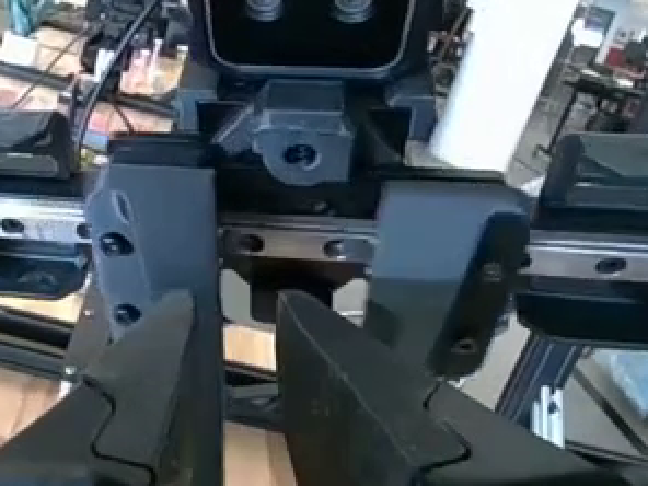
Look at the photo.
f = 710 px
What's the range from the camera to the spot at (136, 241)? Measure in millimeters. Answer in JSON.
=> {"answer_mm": 153}
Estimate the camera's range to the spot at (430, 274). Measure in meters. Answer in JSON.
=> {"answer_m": 0.162}
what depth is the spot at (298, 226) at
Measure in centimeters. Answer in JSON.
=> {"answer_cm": 17.1}
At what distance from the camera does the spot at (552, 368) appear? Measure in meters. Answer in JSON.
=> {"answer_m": 0.683}
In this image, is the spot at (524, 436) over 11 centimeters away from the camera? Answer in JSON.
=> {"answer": false}
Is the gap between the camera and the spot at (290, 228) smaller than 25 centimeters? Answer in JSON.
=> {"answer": true}
